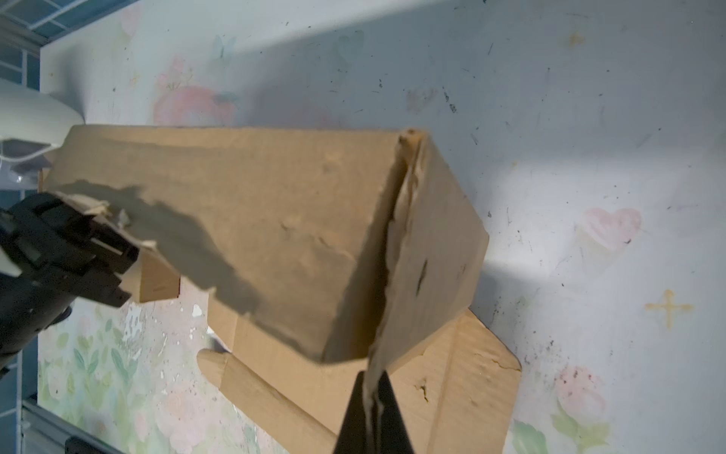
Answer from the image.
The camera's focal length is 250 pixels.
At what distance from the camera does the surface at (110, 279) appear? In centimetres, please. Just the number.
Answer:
20.3
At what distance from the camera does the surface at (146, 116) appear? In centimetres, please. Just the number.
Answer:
41.0
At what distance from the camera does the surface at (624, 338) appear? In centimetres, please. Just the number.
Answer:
20.2
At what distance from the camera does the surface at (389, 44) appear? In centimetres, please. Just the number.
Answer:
27.0
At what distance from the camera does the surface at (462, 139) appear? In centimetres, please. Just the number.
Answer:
24.5
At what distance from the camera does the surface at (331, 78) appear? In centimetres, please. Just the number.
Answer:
29.4
